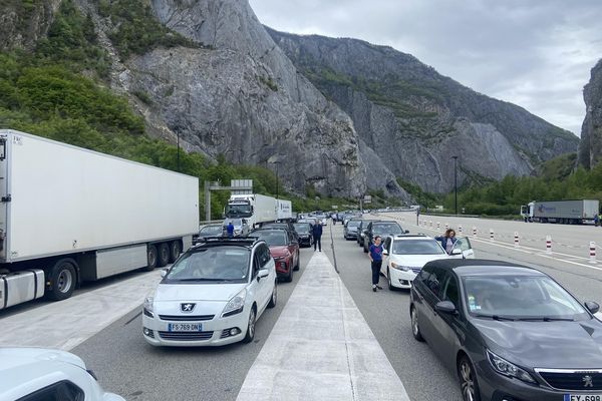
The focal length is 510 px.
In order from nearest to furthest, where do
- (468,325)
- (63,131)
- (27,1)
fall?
(468,325), (63,131), (27,1)

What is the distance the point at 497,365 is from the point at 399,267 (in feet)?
26.6

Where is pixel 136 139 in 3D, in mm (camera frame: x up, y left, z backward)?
(7573, 20465, -64125)

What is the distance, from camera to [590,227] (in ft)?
190

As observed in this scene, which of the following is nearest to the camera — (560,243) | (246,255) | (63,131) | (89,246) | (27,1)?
(246,255)

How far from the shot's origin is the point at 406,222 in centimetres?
6500

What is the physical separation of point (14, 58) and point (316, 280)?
74345 millimetres

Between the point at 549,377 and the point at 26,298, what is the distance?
10.2 m

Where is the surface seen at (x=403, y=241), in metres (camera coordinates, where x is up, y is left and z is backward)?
(-1.15, -2.91, -14.55)

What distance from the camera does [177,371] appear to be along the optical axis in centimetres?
664

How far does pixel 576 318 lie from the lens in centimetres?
581

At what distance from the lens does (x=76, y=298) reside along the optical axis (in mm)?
12586

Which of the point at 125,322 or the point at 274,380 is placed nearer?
the point at 274,380

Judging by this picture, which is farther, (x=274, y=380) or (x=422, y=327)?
(x=422, y=327)

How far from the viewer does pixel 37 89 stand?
65.0 metres

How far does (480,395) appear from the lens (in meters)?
4.93

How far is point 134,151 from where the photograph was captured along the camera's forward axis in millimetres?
55156

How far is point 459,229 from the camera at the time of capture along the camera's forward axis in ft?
152

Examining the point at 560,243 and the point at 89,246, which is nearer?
the point at 89,246

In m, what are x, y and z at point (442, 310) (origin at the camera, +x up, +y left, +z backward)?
(-1.32, -1.70, -6.17)

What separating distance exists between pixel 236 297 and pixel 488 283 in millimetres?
3598

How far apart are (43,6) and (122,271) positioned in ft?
259

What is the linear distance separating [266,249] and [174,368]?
4.60 m
